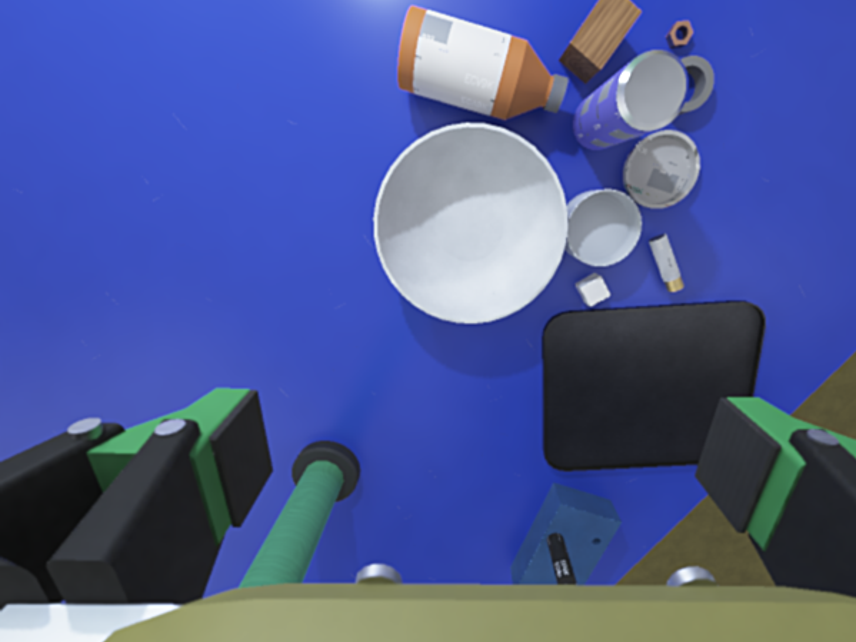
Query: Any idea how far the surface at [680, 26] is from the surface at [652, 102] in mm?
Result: 170
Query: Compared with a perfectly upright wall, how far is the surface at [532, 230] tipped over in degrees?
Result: 50
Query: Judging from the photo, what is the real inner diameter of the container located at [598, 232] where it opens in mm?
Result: 75
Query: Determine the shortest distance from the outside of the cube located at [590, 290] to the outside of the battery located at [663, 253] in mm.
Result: 64
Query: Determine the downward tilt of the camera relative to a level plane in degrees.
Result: 73
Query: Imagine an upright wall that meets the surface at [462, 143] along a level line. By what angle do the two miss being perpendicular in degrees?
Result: 58
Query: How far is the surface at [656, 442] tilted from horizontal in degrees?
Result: 0
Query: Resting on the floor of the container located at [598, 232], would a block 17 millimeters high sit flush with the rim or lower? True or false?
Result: true
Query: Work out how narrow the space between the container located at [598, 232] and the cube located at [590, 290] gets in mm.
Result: 14
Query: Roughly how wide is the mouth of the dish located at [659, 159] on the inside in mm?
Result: 69
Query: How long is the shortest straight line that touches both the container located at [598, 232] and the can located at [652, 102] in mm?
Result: 40
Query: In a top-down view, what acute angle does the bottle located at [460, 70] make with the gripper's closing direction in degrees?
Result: 13
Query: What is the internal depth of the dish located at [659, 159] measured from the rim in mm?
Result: 11
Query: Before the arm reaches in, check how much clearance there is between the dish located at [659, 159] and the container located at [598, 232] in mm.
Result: 9
